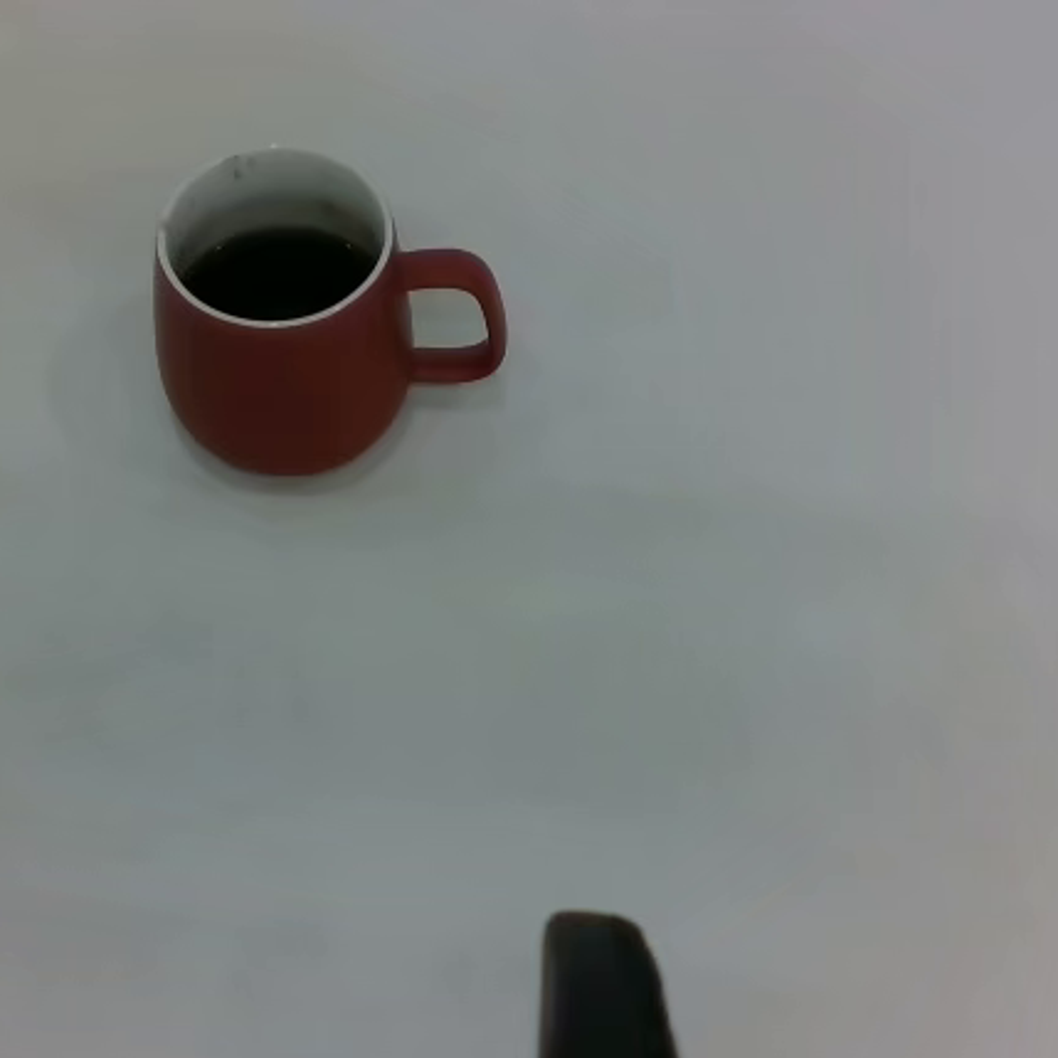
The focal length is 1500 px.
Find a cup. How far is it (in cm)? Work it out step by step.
Location: (279, 368)
Edge pixels: (222, 164), (385, 428)
Apparent size = √((385 − 222)² + (428 − 164)²) = 310 px
True size ≈ 11.0 cm
Distance from the camera = focal length × true size / apparent size = 1500 × 11.0 / 310 = 53.2 cm
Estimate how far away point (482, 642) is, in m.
0.536
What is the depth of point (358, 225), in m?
0.537
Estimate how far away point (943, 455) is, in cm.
57.6
